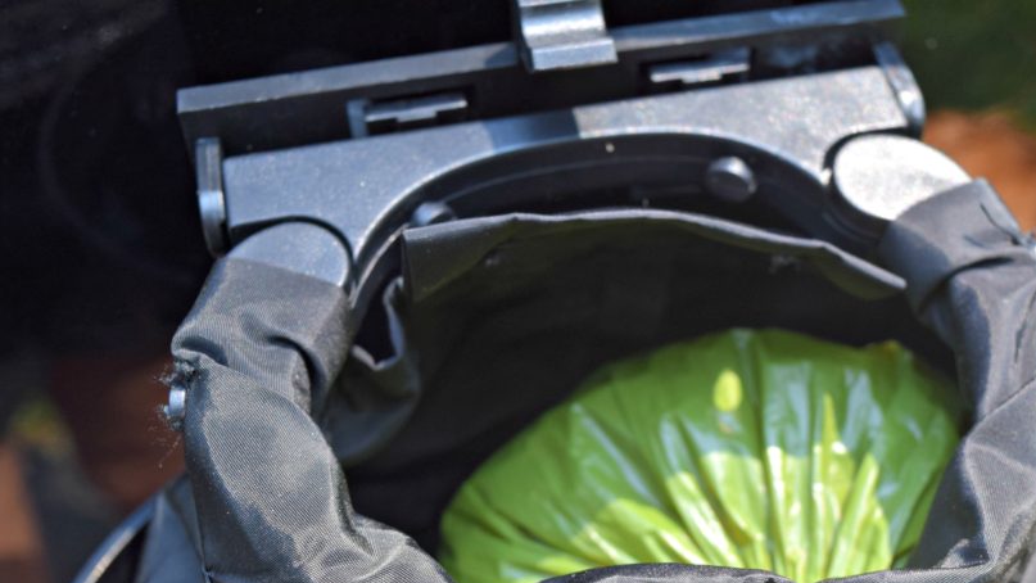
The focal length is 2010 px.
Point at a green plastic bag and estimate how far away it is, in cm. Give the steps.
Location: (715, 475)
Edge pixels: (443, 534), (960, 420)
Apparent span = √((960 - 443)² + (534 - 420)²) = 529 px
Actual span ≈ 8.3 cm
Distance = focal length × actual span / apparent span = 2010 × 8.3 / 529 = 31.5 cm
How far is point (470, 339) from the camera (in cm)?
33.0
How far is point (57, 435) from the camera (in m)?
0.347
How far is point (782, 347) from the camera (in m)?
0.331
